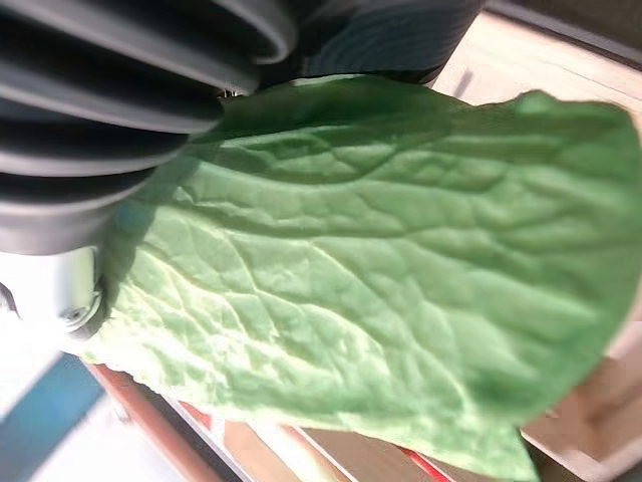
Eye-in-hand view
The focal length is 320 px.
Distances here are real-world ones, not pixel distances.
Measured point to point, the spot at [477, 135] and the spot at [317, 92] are 1.6 inches apart.
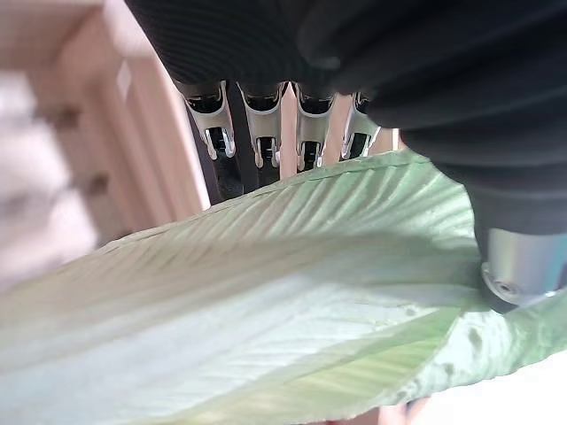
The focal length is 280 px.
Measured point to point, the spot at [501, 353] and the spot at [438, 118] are 3.5 inches apart.
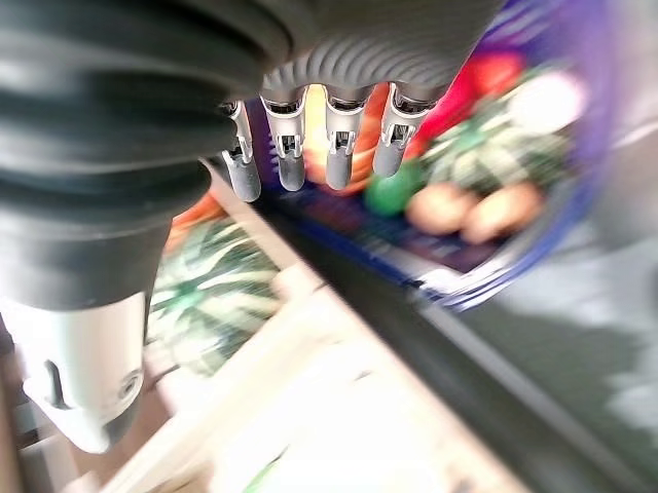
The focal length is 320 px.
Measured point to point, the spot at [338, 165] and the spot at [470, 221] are 12.6 inches apart.
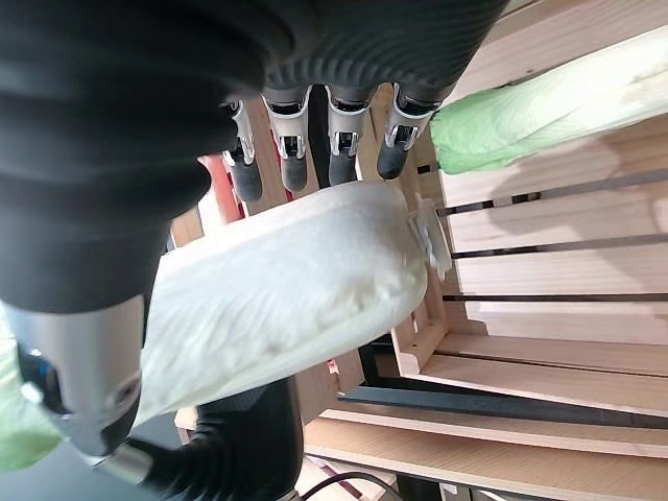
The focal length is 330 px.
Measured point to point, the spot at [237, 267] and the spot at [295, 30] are 3.4 inches apart.
